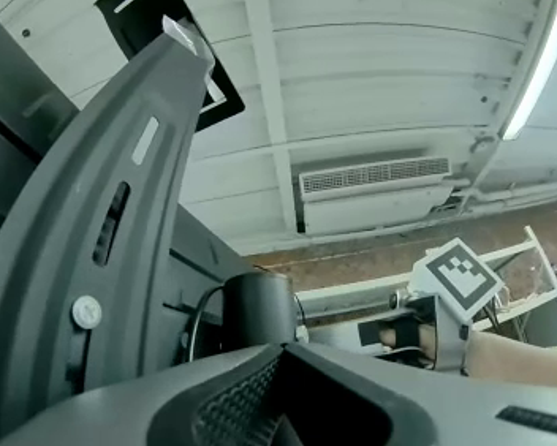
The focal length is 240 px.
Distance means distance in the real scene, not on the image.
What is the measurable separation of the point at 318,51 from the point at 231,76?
1.759 ft

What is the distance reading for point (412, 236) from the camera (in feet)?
7.645

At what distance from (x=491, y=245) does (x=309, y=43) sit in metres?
2.684

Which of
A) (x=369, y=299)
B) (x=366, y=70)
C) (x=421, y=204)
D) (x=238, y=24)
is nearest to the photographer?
(x=238, y=24)

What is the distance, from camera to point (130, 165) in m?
0.112

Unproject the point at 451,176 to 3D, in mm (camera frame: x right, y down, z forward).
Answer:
(1811, -500, 2176)

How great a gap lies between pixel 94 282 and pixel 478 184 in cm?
295.7

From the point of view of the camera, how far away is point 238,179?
6.652ft

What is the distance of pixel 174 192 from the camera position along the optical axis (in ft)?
0.470

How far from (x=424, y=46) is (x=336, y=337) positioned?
5.971ft

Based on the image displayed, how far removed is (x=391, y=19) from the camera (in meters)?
1.075

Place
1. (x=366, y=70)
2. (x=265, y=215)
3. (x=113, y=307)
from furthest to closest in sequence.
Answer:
1. (x=265, y=215)
2. (x=366, y=70)
3. (x=113, y=307)

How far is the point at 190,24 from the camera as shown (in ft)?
0.810

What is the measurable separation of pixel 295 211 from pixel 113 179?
7.006ft

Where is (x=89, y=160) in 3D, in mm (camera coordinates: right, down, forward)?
(-82, -28, 87)

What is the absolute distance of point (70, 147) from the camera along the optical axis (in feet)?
0.261

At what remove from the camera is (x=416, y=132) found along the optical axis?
157.3cm

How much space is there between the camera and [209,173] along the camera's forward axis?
6.350 ft

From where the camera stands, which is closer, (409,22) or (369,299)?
(409,22)

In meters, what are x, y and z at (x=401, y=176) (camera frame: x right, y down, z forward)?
(0.986, -0.381, 1.795)

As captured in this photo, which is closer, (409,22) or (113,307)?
(113,307)

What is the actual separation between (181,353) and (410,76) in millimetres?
1910
